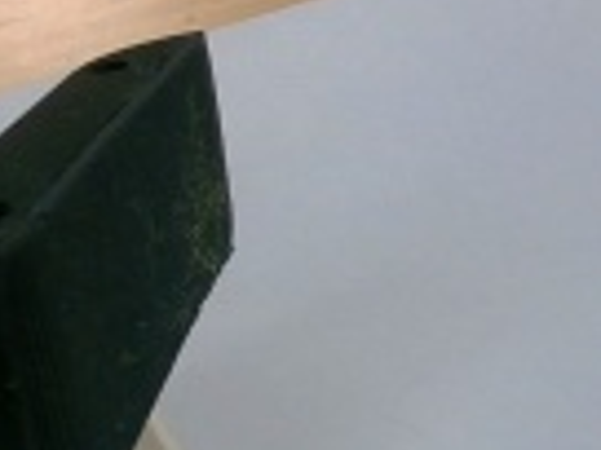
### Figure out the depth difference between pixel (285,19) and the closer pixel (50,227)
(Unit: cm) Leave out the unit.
35.5

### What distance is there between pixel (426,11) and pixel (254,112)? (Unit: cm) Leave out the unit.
10.4

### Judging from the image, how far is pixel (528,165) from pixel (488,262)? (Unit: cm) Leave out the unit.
5.4

